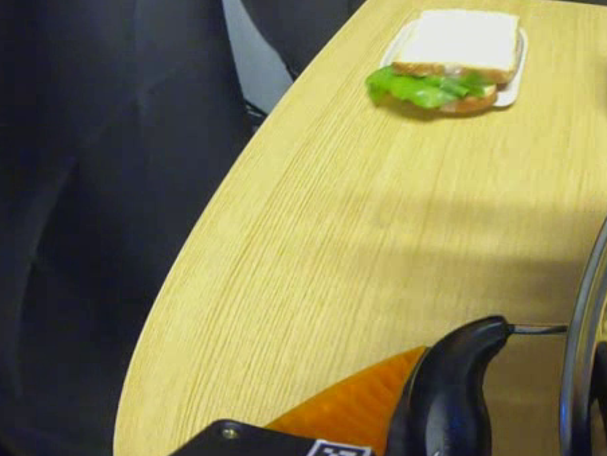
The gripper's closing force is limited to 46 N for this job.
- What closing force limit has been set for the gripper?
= The closing force limit is 46 N.
- Does pixel (473, 417) lie beyond 0.06 m of the camera?
= Yes.
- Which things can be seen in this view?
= There is a wooden table, a sandwich with lettuce, a white plate, a curved metal rim, black and orange gripper parts, and dark seating beside the table.
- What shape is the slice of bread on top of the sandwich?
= It is roughly square.
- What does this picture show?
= A wrist or gripper camera looks down on a light wooden table with a sandwich on a white plate at the far end, part of a round metal-rimmed object at the right, and black and orange gripper parts at the bottom.
